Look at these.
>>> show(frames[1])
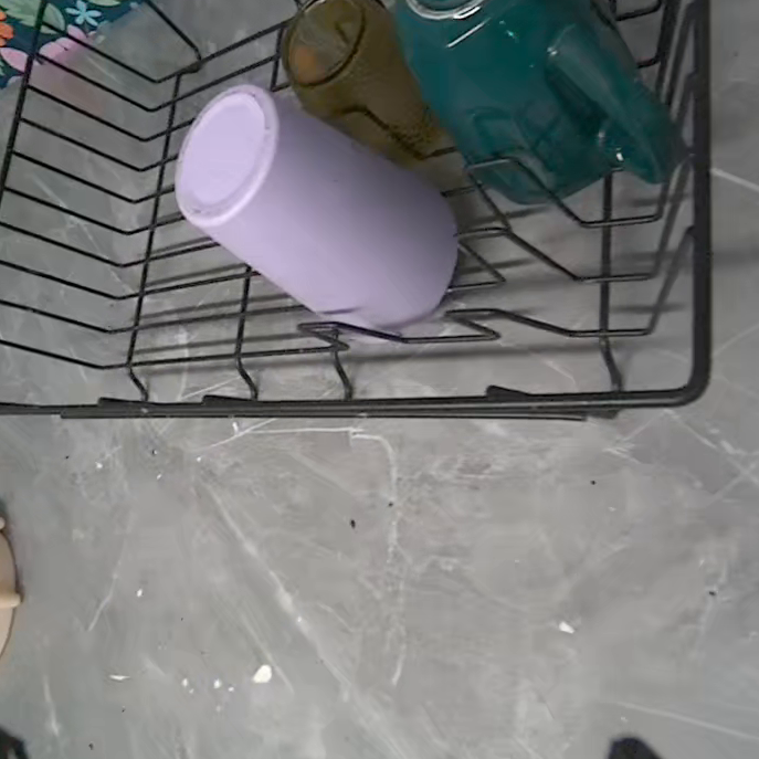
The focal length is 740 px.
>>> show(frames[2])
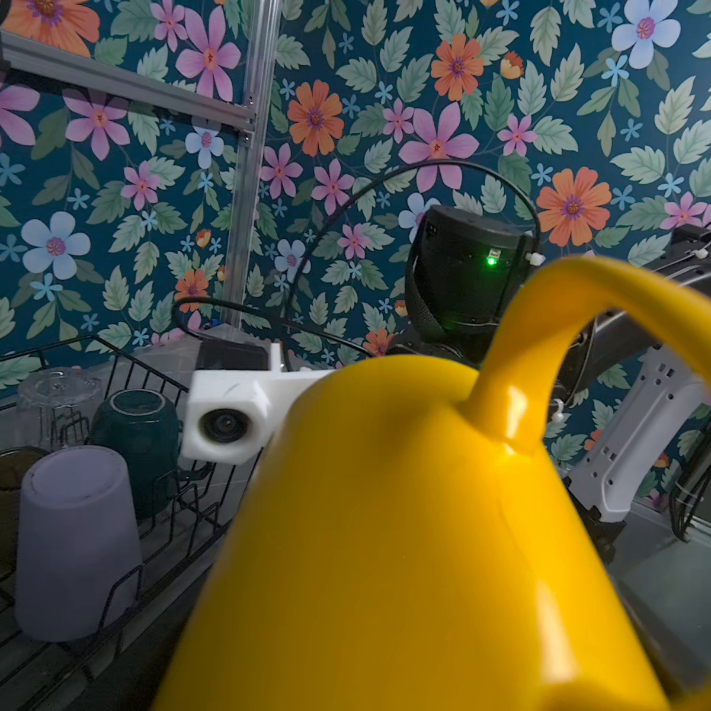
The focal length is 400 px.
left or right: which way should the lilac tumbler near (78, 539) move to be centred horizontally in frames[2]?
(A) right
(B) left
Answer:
A
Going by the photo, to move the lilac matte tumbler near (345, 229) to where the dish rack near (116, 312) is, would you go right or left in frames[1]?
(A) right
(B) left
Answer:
B
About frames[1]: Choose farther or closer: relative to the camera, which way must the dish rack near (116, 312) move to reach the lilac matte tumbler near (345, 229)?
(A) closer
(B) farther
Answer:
A
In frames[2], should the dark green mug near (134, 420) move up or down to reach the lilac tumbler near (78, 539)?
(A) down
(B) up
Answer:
A
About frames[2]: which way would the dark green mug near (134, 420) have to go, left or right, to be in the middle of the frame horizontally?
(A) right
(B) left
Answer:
A
